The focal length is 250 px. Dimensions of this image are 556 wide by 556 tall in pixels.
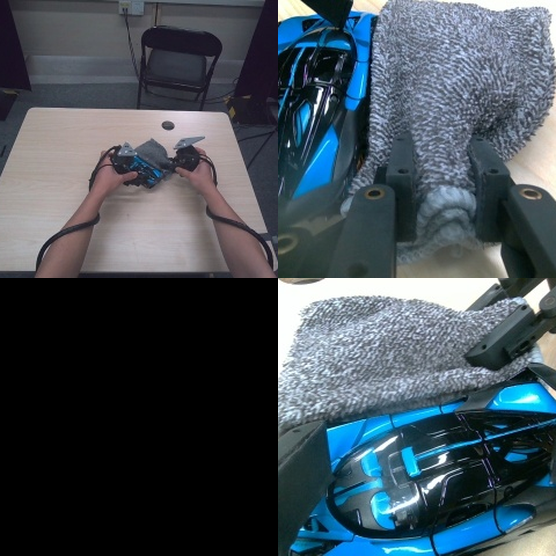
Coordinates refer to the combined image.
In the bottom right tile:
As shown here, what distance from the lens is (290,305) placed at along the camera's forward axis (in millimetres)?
208

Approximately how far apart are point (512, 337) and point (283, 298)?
0.194m

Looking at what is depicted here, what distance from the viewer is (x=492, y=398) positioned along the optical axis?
0.119 metres

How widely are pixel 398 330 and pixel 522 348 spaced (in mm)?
67

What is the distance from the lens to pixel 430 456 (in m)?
0.090

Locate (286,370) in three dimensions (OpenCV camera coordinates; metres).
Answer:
(-0.062, -0.022, 0.119)

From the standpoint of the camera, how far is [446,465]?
0.294 feet

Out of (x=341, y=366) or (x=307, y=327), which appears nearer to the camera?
(x=341, y=366)

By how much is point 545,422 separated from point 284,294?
0.230 m

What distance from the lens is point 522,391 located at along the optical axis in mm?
121

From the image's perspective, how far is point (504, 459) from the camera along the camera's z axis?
0.311 feet

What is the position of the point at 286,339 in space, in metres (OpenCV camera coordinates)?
(-0.094, -0.056, 0.180)

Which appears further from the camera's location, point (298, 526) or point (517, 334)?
point (517, 334)

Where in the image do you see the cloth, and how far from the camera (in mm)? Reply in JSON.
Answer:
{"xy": [391, 352], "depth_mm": 122}

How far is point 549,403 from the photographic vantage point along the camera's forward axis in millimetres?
118

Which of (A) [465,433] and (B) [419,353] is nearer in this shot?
(A) [465,433]

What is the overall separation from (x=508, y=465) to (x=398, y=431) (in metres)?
0.045

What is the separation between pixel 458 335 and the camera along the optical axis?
132mm
